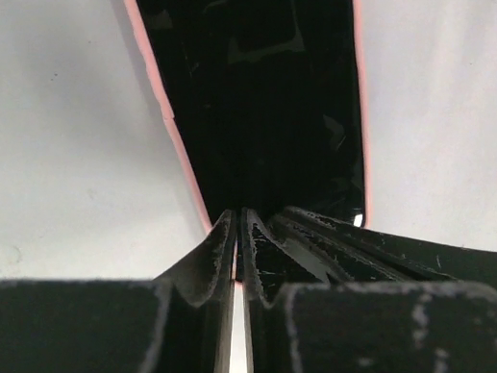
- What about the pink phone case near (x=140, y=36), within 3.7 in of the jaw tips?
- Yes
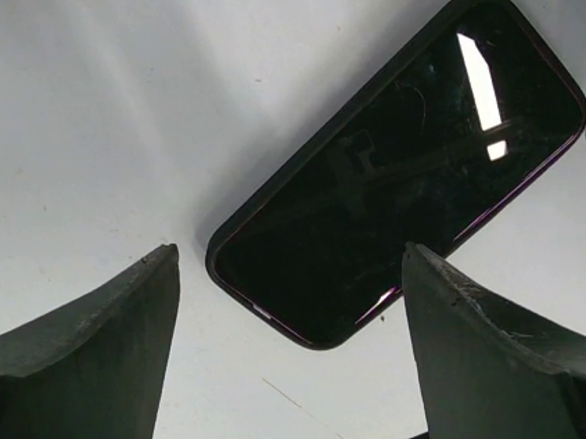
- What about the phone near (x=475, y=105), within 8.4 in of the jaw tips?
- Yes
